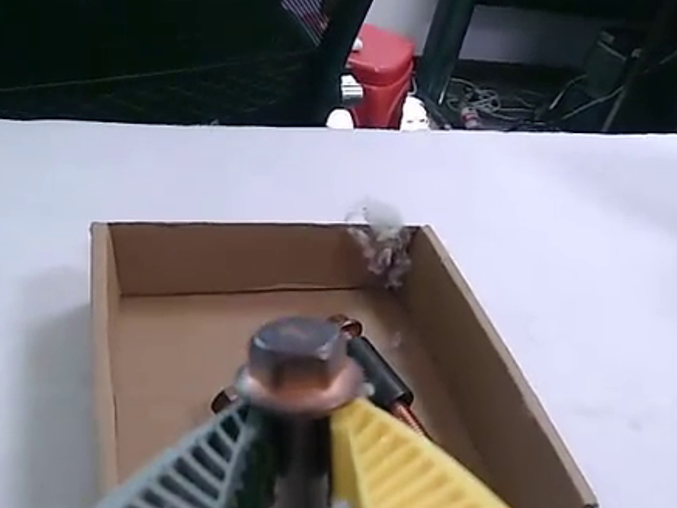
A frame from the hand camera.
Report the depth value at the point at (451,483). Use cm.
9.7cm
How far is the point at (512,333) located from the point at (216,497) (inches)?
14.4in
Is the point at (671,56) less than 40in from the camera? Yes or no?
No
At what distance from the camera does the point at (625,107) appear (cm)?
211.4cm
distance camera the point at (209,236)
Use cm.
36.2cm
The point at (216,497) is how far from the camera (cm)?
9.6cm
